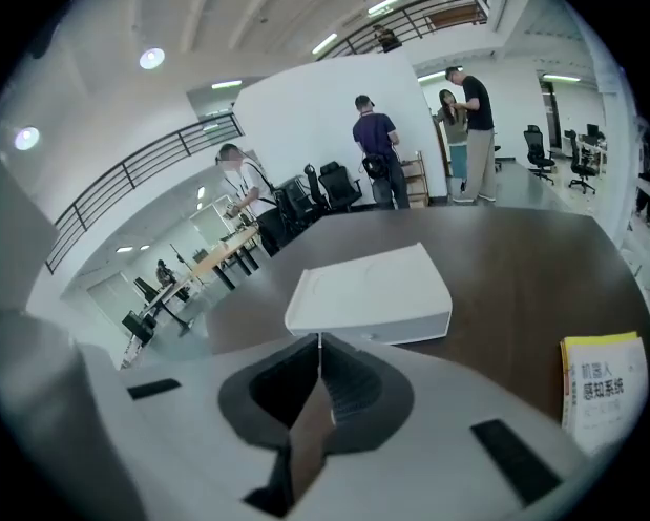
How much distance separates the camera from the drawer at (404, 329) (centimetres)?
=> 20.6 centimetres.
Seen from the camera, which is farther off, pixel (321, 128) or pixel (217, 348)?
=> Pixel (321, 128).
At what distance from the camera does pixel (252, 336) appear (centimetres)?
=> 37.7 centimetres.
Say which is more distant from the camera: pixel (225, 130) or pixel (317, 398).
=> Pixel (225, 130).
